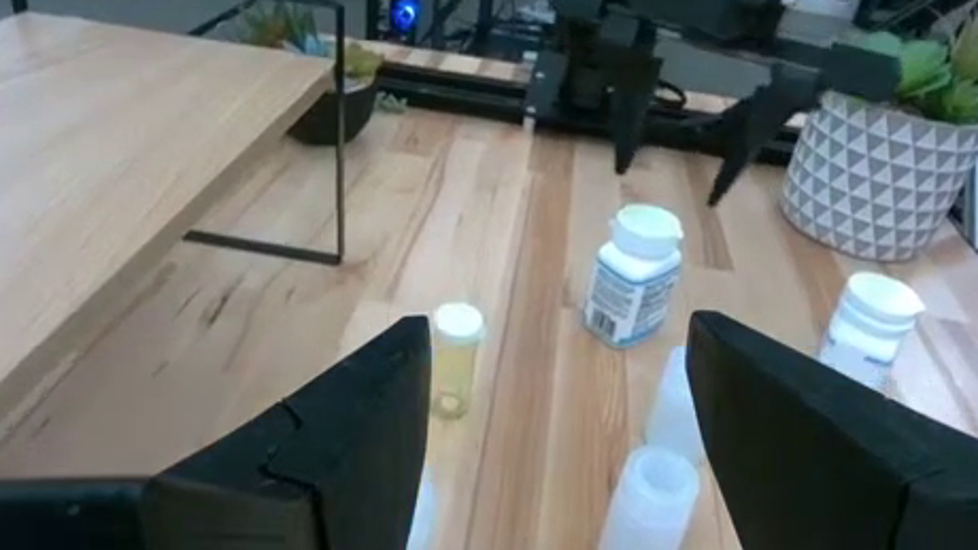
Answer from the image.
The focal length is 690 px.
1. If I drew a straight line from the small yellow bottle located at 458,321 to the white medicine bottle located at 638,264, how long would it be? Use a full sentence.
The straight-line distance between the small yellow bottle located at 458,321 and the white medicine bottle located at 638,264 is 0.126m.
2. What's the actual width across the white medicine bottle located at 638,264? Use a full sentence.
The true width of the white medicine bottle located at 638,264 is 0.054m.
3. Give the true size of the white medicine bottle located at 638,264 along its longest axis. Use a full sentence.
In the real world, the longest dimension of the white medicine bottle located at 638,264 is about 0.093m.
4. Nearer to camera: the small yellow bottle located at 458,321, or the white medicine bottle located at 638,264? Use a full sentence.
Out of the small yellow bottle located at 458,321 and the white medicine bottle located at 638,264, closest to the camera is the small yellow bottle.
